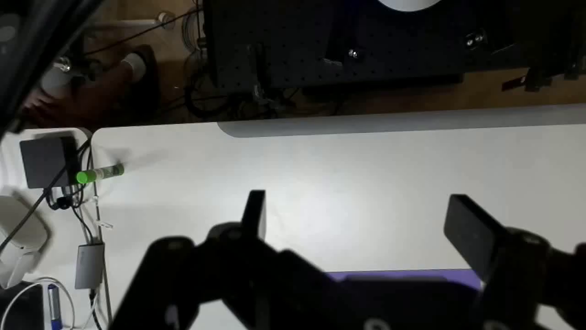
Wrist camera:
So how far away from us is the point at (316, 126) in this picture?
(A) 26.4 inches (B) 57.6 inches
(A)
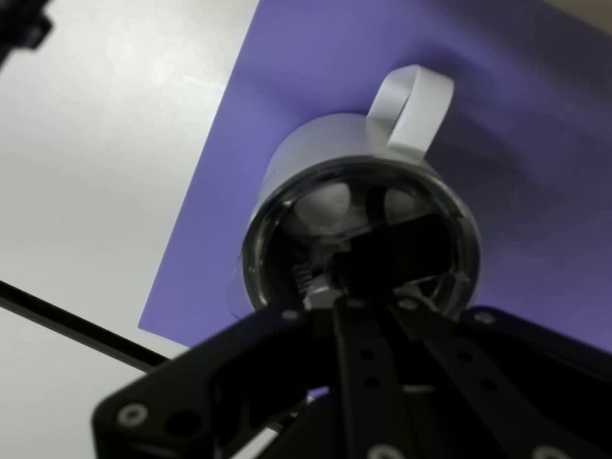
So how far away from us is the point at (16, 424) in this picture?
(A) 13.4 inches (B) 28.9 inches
(A)
